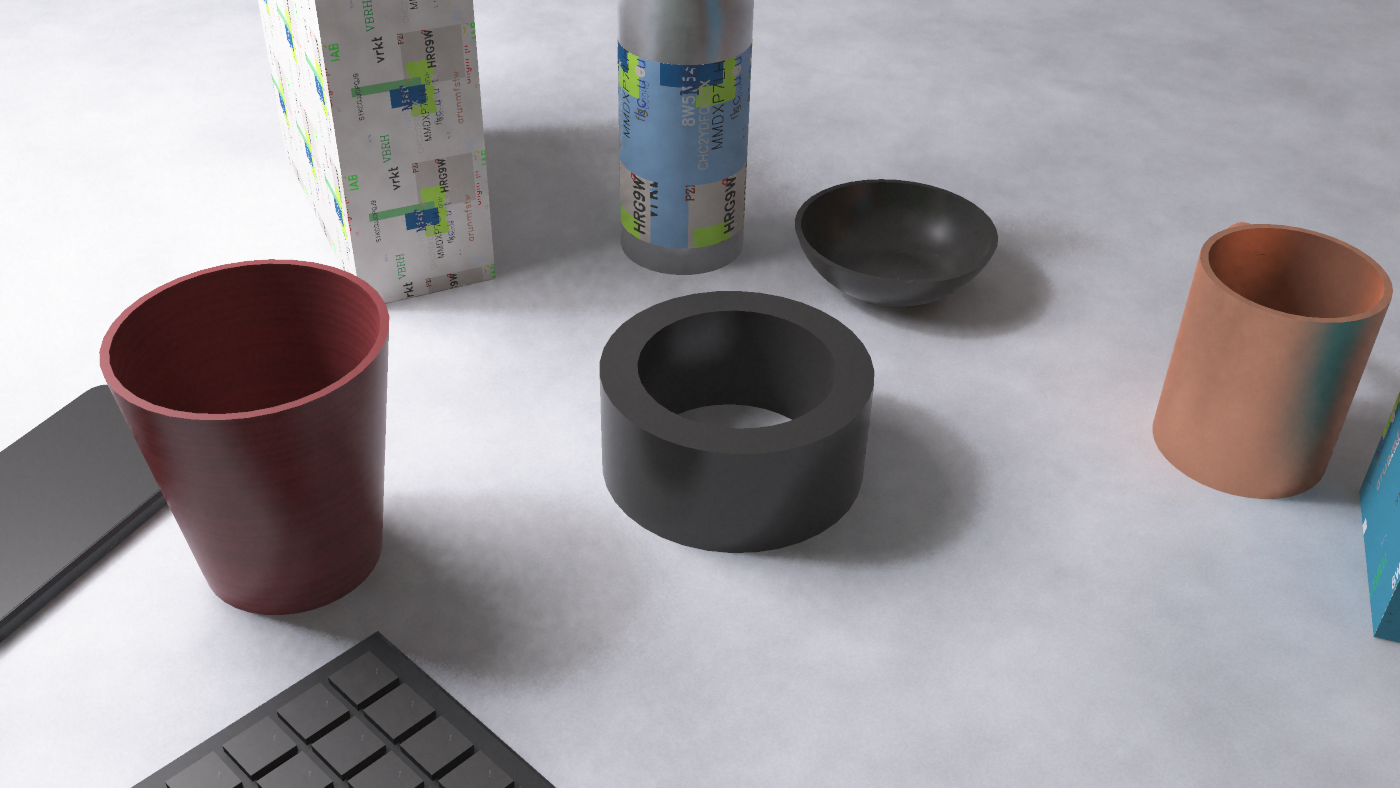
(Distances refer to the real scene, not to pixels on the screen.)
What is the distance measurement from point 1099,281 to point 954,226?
0.245ft

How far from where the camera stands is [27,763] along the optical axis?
439 millimetres

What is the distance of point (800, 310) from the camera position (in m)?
0.565

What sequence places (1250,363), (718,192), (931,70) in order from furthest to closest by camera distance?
(931,70) → (718,192) → (1250,363)

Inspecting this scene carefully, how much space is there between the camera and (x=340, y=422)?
44.5 centimetres

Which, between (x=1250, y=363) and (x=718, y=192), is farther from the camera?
(x=718, y=192)

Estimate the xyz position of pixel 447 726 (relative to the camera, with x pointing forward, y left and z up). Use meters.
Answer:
(0.433, 0.078, -0.103)

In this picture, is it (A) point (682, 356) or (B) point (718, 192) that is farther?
(B) point (718, 192)

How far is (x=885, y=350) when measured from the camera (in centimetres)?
62.7

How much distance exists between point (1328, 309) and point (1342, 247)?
0.090ft

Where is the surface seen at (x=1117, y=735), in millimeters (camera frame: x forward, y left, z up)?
(457, -137, -112)

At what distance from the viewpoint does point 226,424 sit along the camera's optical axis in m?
0.423

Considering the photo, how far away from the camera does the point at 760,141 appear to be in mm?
786

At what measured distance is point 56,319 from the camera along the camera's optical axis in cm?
63.3

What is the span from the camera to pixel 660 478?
0.510 meters

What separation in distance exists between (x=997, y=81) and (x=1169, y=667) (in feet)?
1.547

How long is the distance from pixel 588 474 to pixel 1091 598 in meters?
0.197
